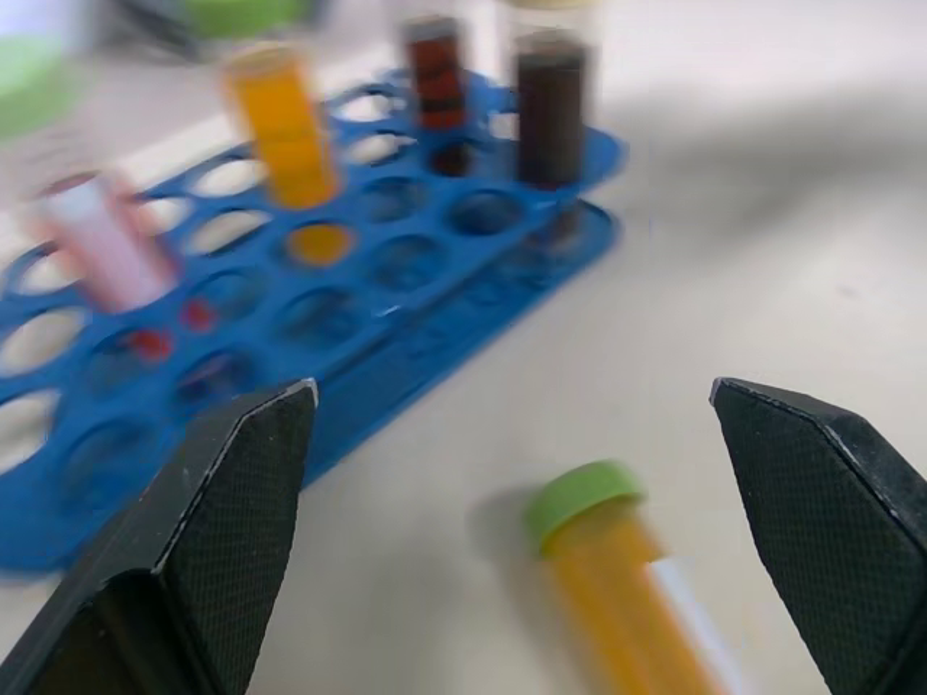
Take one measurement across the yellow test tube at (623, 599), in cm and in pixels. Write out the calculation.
Physical span ≈ 3.1 cm
Opposite edges: (573, 626), (678, 570)
Span in the image = sqrt((678 - 573)^2 + (626 - 570)^2) = 119 px
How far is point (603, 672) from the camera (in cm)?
13.7
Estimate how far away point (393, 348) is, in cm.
20.6
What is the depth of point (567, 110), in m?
0.193
